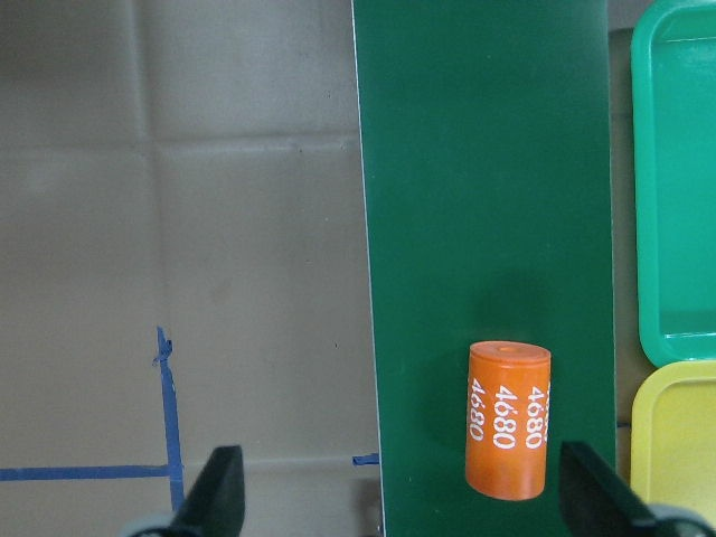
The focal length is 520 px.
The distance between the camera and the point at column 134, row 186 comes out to 38.3 cm.
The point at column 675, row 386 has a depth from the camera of 39.0 cm.
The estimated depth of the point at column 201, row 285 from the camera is 38.9 cm.
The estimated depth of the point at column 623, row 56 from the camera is 37.0 cm.
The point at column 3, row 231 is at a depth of 38.7 cm.
